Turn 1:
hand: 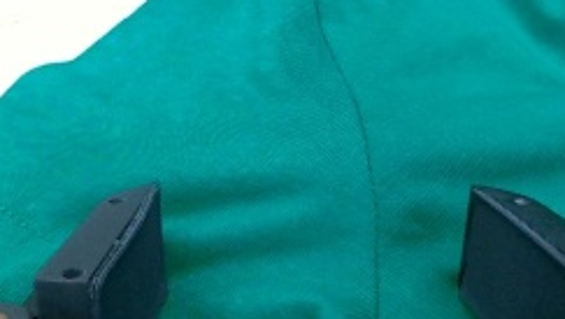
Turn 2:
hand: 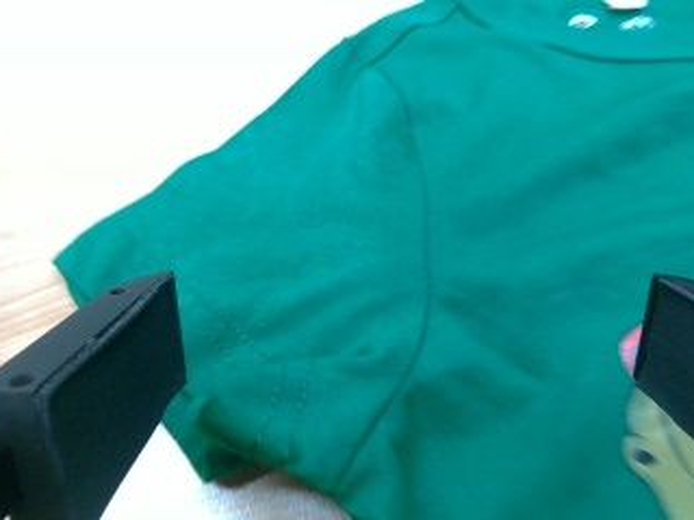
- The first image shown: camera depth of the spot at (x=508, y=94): 12.3 cm.
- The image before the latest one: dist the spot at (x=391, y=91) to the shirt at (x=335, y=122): 1.8 cm.
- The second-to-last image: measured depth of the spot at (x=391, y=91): 12.4 cm.
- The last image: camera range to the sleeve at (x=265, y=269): 14.6 cm.
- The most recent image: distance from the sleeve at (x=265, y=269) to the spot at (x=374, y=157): 5.5 cm.
